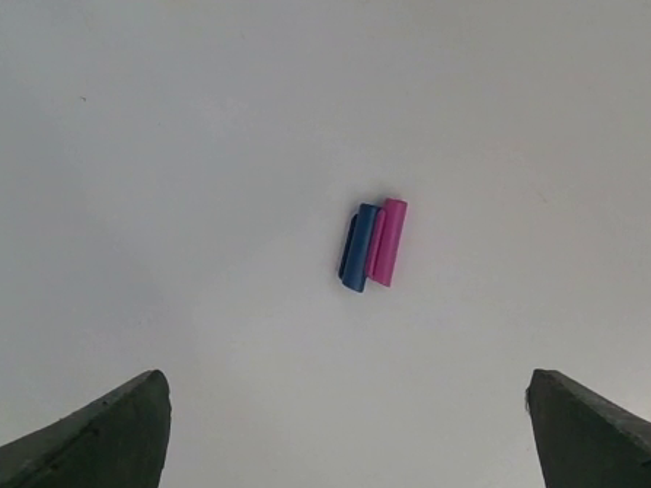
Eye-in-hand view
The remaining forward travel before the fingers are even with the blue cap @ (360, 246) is 13 cm.
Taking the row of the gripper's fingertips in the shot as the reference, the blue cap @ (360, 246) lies above it.
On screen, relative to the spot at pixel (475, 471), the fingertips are higher.
